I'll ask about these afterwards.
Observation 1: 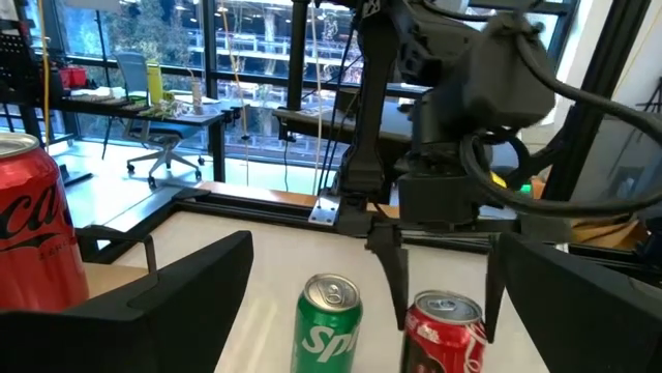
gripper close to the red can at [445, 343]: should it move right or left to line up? right
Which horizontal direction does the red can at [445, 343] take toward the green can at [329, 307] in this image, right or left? left
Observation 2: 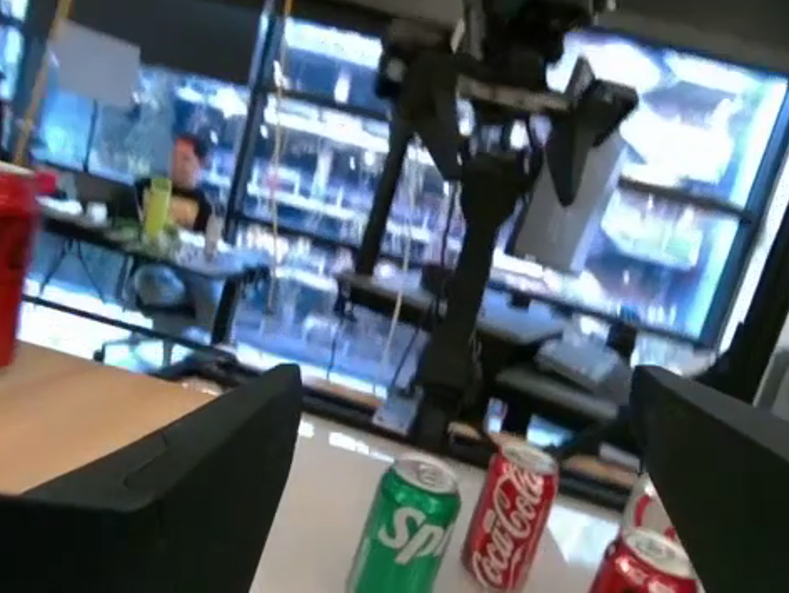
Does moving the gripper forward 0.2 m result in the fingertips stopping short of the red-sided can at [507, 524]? yes
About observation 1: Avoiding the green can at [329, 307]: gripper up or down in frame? up
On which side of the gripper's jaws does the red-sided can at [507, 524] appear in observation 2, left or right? right
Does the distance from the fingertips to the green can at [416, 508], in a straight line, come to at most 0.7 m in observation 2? yes
